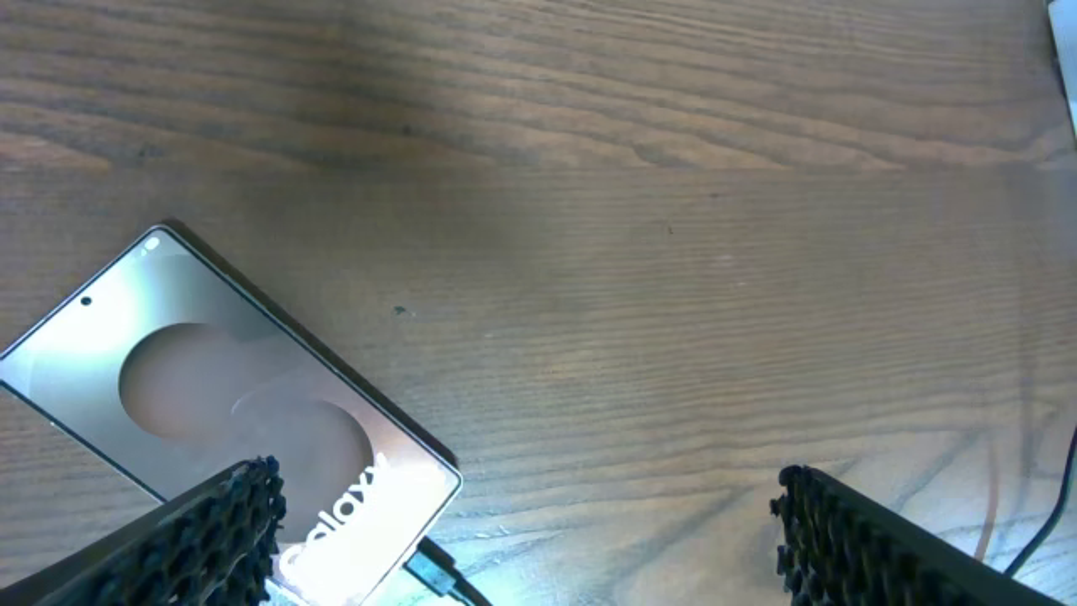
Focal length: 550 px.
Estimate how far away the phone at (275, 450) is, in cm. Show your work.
True size ≈ 16.1 cm
Opposite edges: (75, 293), (407, 554)
Apparent size = √((407 - 75)² + (554 - 293)²) = 422 px
Distance = focal length · true size / apparent size = 550 · 16.1 / 422 = 21.0 cm
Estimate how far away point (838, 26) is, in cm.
37.1
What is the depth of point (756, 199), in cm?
32.7
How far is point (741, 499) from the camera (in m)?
0.30
